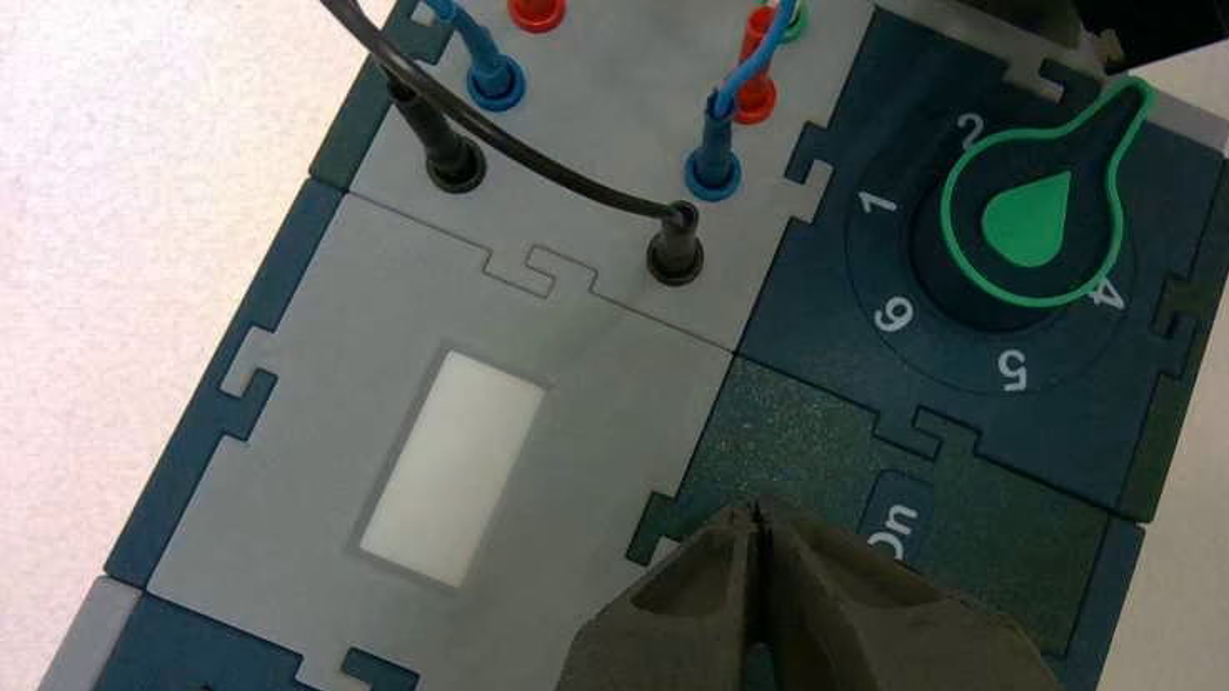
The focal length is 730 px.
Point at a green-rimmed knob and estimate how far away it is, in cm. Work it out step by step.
Location: (1028, 196)
Endpoints: (948, 174), (1123, 220)
Span in the image = √((1123 − 948)² + (220 − 174)²) = 181 px
True span ≈ 4.0 cm
Distance = focal length × true span / span in the image = 730 × 4.0 / 181 = 16.1 cm
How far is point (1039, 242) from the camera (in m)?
0.16
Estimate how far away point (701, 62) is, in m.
0.18
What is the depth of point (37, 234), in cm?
24.7
